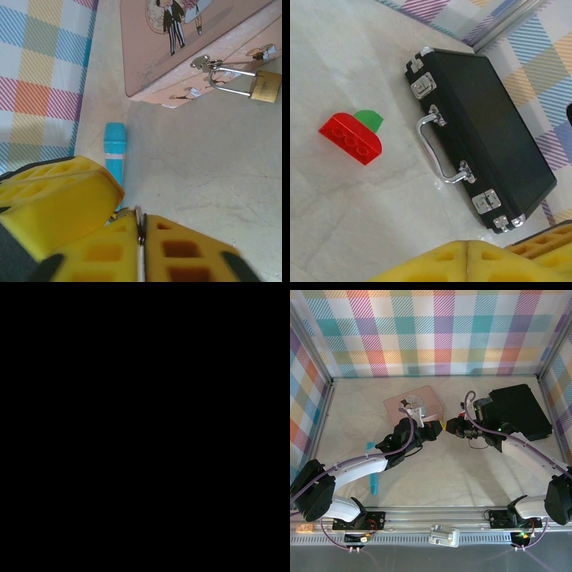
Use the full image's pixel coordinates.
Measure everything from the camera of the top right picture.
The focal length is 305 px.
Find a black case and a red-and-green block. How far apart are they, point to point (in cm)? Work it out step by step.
Black case: pixel (484, 134), depth ≈ 45.4 cm
Red-and-green block: pixel (351, 136), depth ≈ 32.4 cm
Difference across the image ≈ 15.1 cm
Depth difference = 45.4 − 32.4 = 13.0 cm
Total distance = √(difference across the image² + depth difference²) = √(15.1² + 13.0²) = 19.9 cm
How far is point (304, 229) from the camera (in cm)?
26.6
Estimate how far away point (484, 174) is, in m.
0.431
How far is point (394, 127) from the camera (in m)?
0.413
